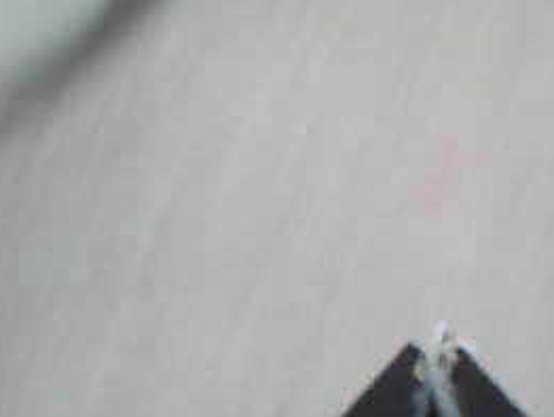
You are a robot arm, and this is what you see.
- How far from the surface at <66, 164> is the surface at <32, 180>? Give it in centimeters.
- 1.6 cm
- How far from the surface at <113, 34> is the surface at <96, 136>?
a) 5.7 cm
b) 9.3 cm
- a)
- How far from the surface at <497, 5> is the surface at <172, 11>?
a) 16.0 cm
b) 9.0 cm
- a)
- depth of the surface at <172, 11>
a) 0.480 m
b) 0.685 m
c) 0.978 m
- a)
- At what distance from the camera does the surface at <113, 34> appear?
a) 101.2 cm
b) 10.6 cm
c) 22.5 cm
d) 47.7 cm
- d)
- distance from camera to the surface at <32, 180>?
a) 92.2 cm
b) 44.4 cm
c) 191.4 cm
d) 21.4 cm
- b)
